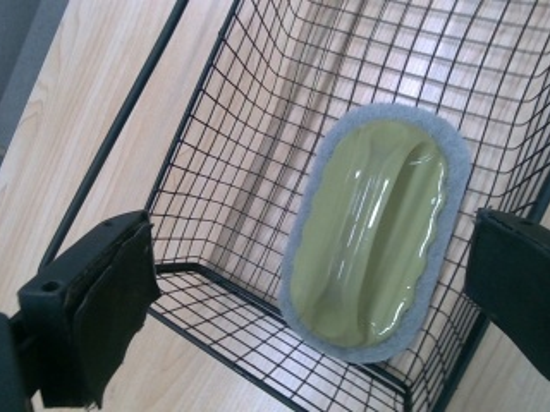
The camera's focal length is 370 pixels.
Q1. The sponge — real length, in cm? Answer in JSON.
A1. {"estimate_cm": 13.2}

Q2. Give your best guess for how wide the sponge is. Report lengths in cm. Answer in JSON.
A2. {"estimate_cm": 7.5}

Q3. Give me the depth of the basket. Report lengths in cm. Answer in JSON.
A3. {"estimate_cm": 19.9}

